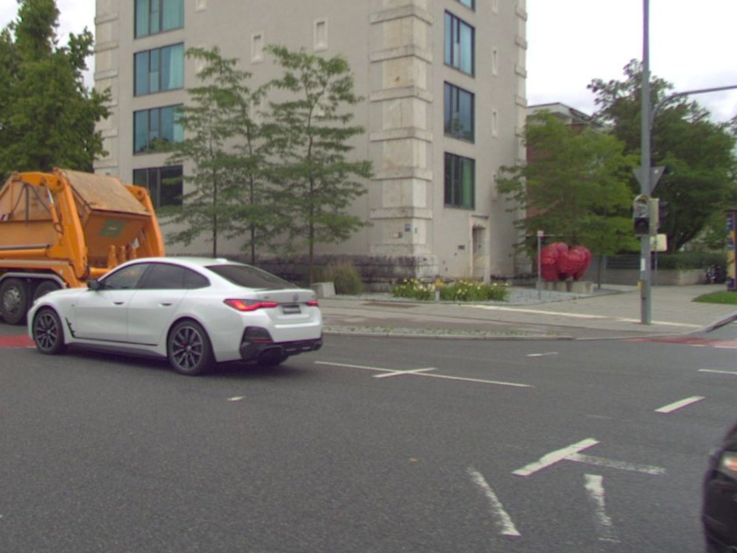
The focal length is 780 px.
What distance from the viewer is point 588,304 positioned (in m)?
29.1

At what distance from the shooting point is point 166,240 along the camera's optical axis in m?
16.6

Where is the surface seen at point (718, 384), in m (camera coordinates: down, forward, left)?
(1.27, 10.69, -4.21)

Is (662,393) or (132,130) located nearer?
(662,393)

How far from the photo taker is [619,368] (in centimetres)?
1228

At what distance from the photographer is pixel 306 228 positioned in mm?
28455

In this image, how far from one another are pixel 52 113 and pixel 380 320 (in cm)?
1710

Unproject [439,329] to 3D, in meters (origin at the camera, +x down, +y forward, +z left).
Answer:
(1.14, 17.89, -1.50)

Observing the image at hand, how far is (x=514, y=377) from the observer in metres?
10.7

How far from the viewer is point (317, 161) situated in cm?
2953

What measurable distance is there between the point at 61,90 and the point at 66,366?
1544 cm

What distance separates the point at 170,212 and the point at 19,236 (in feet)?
11.6

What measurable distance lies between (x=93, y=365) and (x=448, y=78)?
25.2 metres

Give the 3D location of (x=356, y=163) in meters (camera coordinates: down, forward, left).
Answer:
(-4.31, 30.75, 0.48)

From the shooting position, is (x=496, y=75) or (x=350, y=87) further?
(x=496, y=75)

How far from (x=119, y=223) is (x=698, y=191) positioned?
43427mm

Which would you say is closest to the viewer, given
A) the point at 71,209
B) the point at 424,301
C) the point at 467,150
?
the point at 71,209

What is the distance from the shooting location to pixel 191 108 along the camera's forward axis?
3473 centimetres

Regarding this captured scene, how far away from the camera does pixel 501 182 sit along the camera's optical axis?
1438 inches

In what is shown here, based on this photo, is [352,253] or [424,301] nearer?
[424,301]

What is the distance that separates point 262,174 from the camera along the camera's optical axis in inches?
1071

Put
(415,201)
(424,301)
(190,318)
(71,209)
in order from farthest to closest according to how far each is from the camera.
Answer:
(415,201) → (424,301) → (71,209) → (190,318)

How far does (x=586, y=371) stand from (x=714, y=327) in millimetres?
11972
